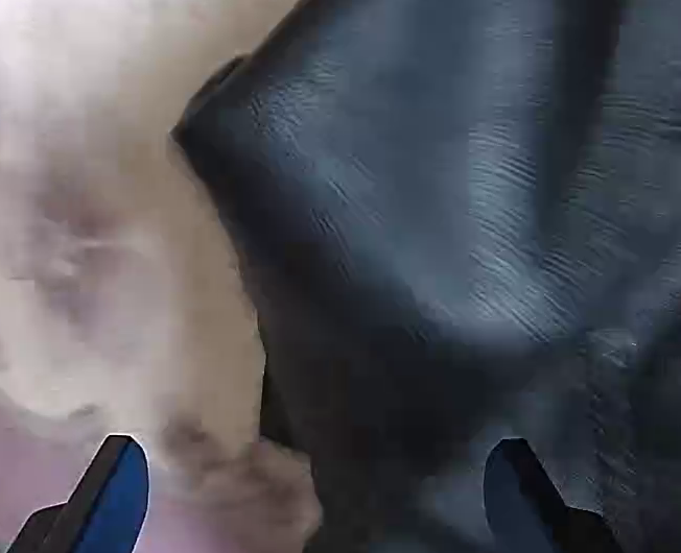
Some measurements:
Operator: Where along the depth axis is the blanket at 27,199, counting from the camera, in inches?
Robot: 8.4 in
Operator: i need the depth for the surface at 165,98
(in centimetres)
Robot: 16.1 cm
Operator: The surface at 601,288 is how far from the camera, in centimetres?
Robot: 11.0 cm
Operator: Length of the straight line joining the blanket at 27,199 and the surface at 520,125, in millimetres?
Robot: 182 mm
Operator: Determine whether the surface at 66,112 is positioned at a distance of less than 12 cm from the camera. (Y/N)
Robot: N
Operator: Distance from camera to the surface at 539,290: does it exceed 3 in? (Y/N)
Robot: Y
